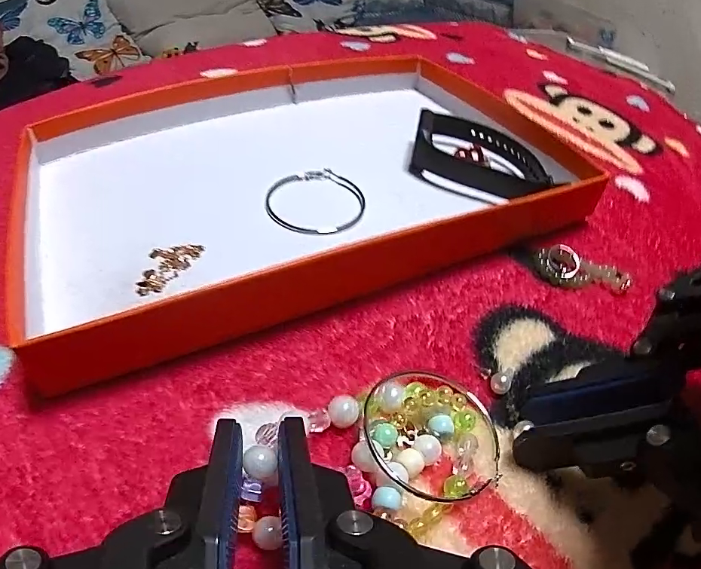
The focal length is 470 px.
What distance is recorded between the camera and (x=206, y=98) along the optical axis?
279mm

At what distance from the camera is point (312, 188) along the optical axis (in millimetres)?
237

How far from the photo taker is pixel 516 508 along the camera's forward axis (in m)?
0.128

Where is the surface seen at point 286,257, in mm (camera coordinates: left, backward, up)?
(27, -197, 12)

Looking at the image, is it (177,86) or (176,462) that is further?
(177,86)

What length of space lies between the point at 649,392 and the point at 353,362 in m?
0.104

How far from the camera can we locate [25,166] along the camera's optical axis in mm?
201

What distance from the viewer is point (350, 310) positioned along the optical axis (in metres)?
0.181

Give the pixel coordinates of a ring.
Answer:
(575, 266)

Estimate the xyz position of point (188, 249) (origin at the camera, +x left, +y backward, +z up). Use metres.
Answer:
(0.071, -0.195, 0.016)

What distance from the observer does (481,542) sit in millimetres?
120

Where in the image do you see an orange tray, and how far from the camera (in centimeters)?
(262,300), 15.5 centimeters

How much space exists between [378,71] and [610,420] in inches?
11.75

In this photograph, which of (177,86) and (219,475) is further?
(177,86)

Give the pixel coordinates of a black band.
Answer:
[481,157]

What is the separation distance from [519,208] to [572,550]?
14.1 centimetres

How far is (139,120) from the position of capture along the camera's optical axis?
0.262 meters

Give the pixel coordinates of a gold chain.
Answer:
[168, 266]

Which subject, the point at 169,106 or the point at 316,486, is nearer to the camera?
the point at 316,486

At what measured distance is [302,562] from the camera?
0.229 ft

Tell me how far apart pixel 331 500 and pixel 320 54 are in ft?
1.405

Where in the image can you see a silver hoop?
(315, 206)
